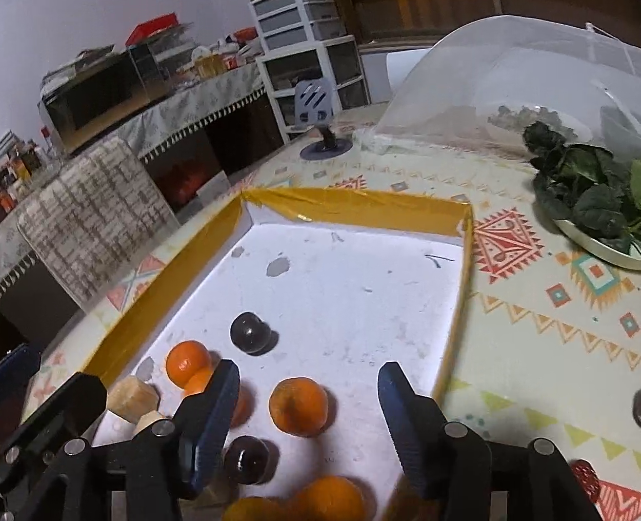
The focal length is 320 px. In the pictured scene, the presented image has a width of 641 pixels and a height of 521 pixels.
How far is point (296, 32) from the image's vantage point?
3.720ft

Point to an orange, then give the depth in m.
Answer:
(299, 404), 0.150 m

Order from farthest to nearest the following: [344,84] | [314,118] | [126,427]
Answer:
[344,84] → [314,118] → [126,427]

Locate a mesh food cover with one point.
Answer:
(542, 69)

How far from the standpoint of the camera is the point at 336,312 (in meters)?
0.225

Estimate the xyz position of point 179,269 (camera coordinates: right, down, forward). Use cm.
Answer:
(-12.8, 0.7, 26.7)

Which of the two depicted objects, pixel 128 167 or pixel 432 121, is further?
pixel 128 167

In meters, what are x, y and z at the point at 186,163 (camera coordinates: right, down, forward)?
(-0.655, -0.491, 1.409)

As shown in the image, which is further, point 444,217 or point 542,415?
point 444,217

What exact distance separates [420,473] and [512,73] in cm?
48.0

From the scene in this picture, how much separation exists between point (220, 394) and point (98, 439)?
0.635 feet

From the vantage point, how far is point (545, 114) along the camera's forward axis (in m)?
0.368

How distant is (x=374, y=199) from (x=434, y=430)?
21.1 cm

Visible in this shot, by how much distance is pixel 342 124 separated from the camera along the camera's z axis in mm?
545

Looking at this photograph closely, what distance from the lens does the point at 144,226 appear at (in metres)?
0.832

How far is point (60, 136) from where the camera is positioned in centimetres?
79.1

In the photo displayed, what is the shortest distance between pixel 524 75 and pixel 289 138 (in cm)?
139.6

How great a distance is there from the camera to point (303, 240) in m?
0.297

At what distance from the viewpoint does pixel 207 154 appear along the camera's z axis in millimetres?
1797
